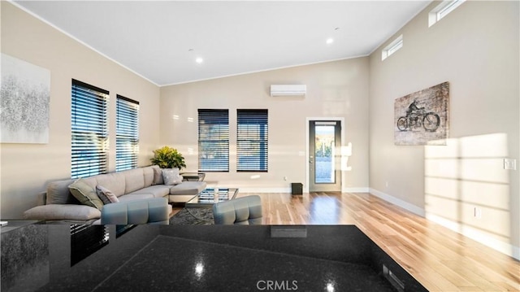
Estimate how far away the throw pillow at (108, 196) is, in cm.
312.3
